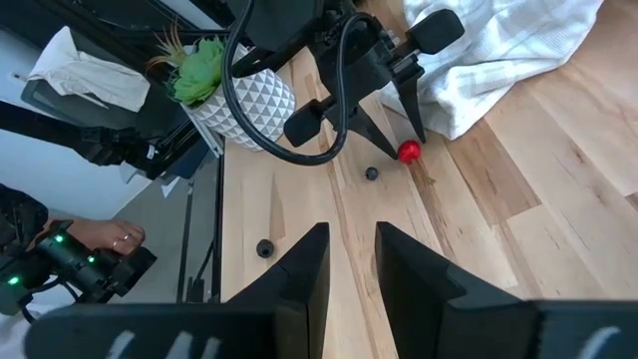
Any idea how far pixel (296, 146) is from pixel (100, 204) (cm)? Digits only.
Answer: 338.3
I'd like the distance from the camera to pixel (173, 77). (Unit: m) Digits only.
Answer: 0.475
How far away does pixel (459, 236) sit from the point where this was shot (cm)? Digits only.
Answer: 28.9
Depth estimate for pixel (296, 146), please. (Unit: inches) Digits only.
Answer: 12.9
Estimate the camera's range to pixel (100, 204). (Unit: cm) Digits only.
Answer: 299.3
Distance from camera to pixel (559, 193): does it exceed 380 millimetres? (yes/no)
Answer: no
